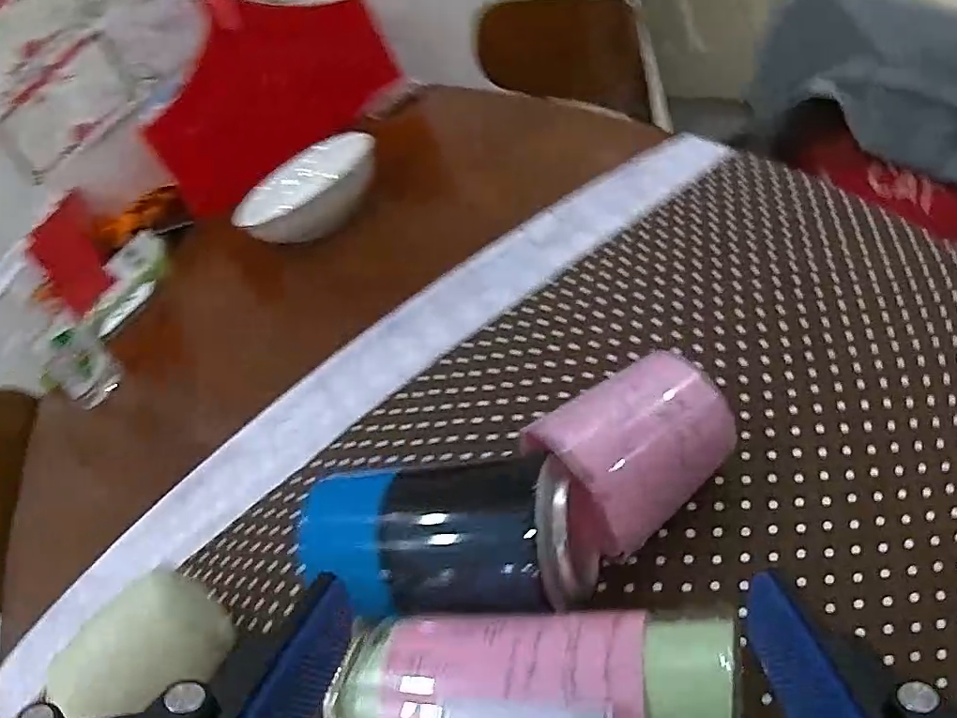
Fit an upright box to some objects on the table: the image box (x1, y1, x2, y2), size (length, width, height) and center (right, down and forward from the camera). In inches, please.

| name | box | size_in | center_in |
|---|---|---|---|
| pink cup | [522, 351, 737, 558] | [2.9, 1.7, 2.5] | [2.7, 1.6, 8.7] |

